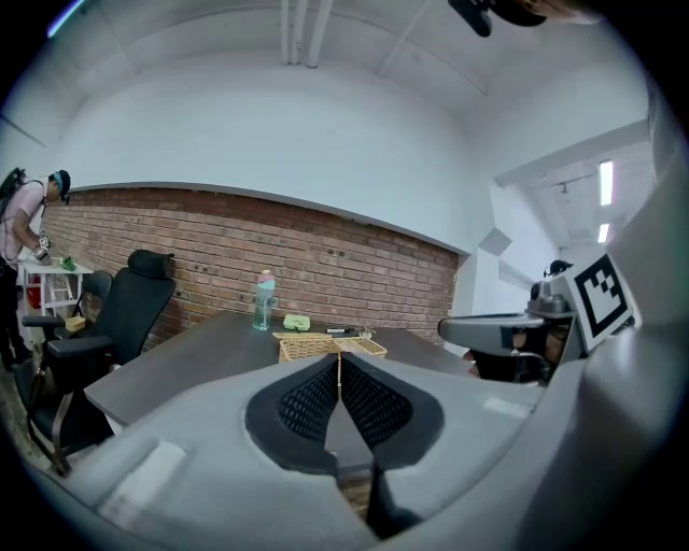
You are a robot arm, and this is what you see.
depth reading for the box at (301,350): 0.456 meters
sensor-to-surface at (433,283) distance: 1.217 meters
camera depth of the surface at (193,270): 0.765 meters
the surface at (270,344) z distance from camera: 0.563 meters
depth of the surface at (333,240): 1.001 meters
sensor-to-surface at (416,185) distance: 1.016 meters
